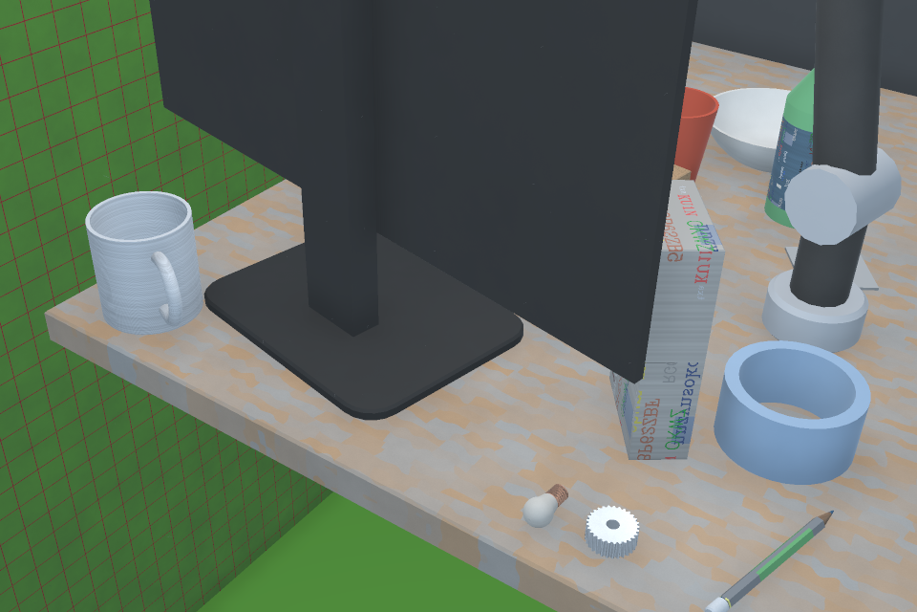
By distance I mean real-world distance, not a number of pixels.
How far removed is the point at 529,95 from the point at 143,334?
14.97 inches

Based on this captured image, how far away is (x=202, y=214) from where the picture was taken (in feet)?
4.794

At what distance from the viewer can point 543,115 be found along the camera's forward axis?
63.3cm

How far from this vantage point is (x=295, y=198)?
1.031m

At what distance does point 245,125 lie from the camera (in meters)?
0.886

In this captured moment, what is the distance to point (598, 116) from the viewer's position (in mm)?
603

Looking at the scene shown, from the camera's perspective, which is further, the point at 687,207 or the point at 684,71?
the point at 687,207

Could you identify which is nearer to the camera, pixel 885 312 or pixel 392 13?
pixel 392 13

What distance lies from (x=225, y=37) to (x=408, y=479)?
14.88 inches

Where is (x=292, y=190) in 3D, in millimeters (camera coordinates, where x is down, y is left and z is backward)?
(-109, 156, -1043)

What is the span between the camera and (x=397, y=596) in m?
1.796

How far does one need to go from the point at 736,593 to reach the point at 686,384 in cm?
13.5

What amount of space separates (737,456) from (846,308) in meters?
0.176

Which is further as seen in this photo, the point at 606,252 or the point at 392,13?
the point at 392,13

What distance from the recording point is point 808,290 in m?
0.835

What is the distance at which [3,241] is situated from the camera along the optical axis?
1.211 metres

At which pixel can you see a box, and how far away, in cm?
(674, 334), 68.3 cm

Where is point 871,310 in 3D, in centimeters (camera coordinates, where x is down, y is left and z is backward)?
(0.3, -33.5, -89.7)

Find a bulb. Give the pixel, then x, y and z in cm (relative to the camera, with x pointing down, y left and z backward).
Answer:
(544, 506), at (12.3, -5.3, -67.8)
